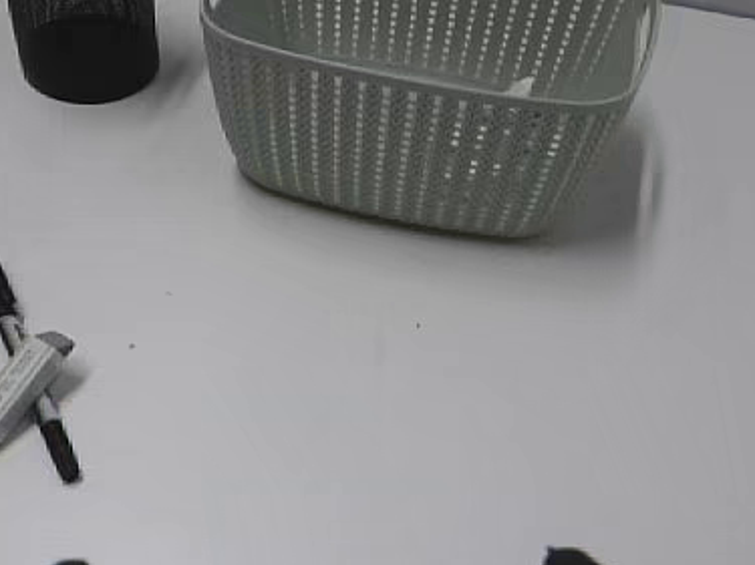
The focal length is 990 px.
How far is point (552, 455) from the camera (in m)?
0.409
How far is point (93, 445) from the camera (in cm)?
40.1
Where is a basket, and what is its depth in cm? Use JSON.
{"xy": [454, 105], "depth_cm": 41.9}
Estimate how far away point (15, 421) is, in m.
0.398
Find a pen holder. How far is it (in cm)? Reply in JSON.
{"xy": [85, 31], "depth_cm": 51.1}
